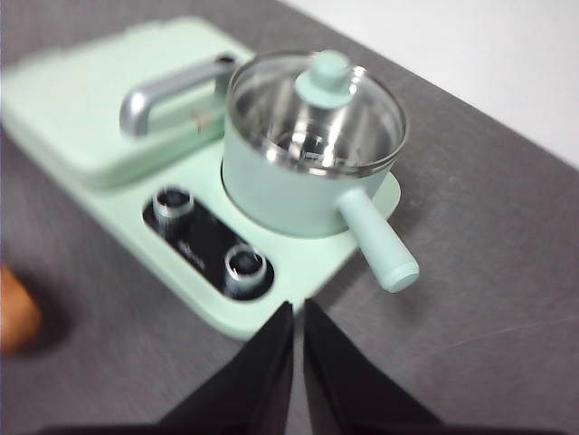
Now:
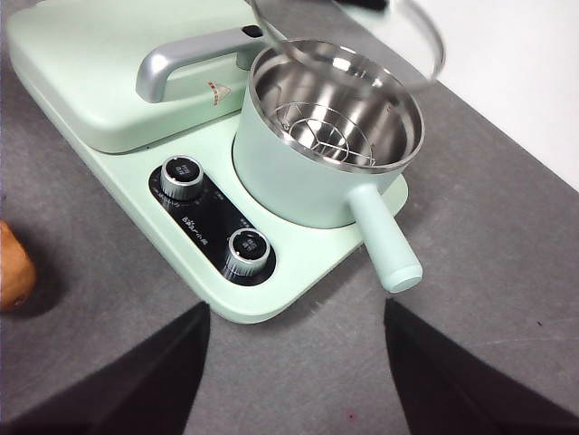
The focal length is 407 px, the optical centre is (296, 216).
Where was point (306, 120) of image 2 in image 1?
[290, 134]
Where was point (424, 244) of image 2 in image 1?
[425, 240]
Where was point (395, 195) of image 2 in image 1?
[387, 195]
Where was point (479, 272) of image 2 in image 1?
[483, 261]
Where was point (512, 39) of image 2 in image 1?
[488, 26]
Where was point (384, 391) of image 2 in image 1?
hidden
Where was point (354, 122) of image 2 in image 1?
[337, 129]
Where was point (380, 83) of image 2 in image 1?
[356, 87]
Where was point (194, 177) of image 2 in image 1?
[185, 203]
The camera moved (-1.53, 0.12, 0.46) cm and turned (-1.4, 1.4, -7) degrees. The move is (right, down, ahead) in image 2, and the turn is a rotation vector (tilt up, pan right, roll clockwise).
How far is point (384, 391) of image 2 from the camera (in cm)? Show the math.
Same point in image 1: hidden, so can't triangulate
Depth ≈ 36.0 cm
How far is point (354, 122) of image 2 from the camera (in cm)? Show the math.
Same point in image 1: (337, 129)
Lens distortion: small
Without the rotation = (337, 129) rotated by (1.4, -1.4, 7) degrees = (338, 124)
Disparity in x = 338 − 354 = -16 px
Pixels from centre = 338 − 296 = 42 px
Depth = (focal length × move right − pixels from centre × move ahead) / disparity = (407 × (-1.53) − 42 × 0.46) / (-16) = (-622.71 − 19.32) / (-16) = -642.03 / (-16) = 40.1 cm
